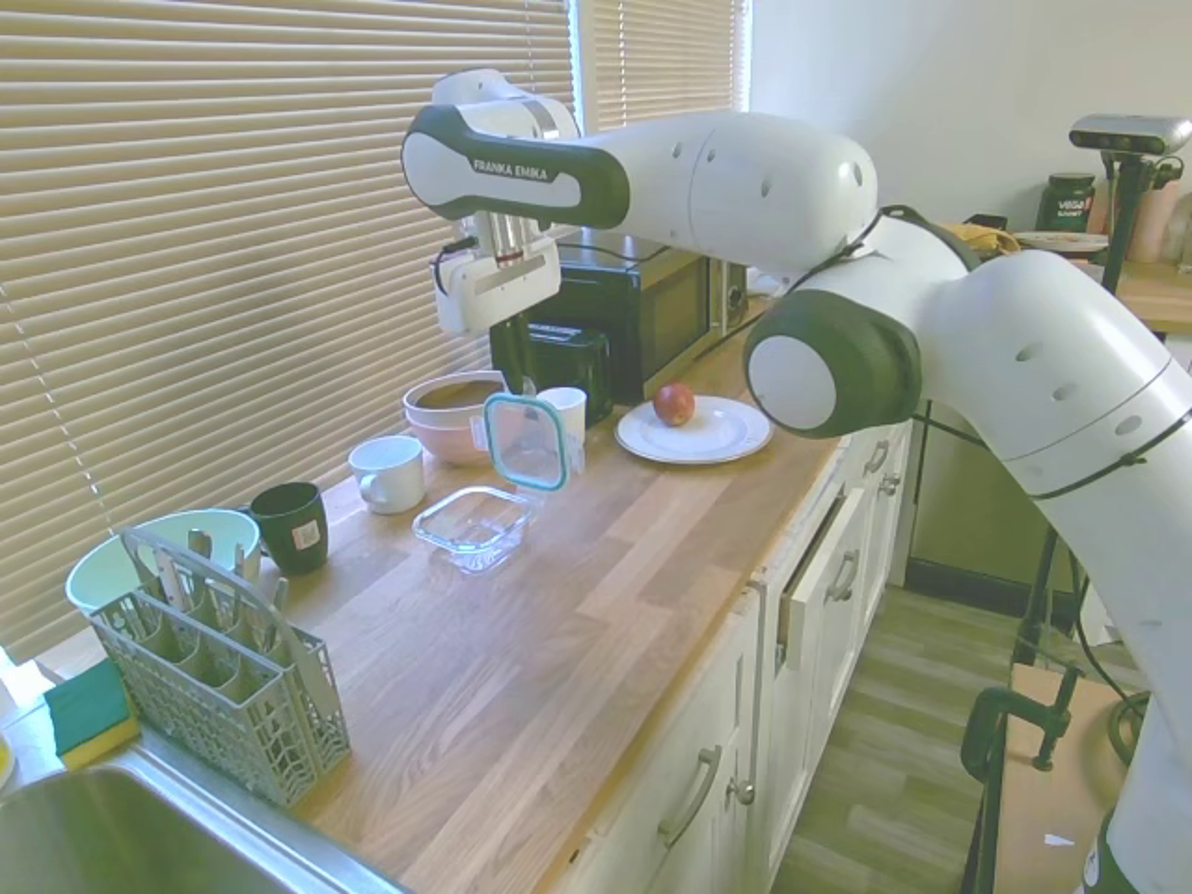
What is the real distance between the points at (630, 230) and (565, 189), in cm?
6.1
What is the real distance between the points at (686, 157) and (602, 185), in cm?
6.6
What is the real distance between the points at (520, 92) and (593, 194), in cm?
22.8
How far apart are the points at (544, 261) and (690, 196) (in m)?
0.375
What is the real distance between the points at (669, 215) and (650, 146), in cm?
5.2
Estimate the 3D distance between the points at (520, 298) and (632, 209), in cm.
31.4
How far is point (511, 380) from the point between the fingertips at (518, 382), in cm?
1.1
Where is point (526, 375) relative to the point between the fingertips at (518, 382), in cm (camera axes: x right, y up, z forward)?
1.0, 0.8, -0.8
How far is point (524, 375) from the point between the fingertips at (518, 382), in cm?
1.6
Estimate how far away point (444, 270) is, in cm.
77.0
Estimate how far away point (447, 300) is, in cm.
77.7
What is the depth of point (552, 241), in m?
0.889
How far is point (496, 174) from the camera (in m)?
0.615
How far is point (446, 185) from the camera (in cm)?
65.1
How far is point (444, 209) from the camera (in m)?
0.673
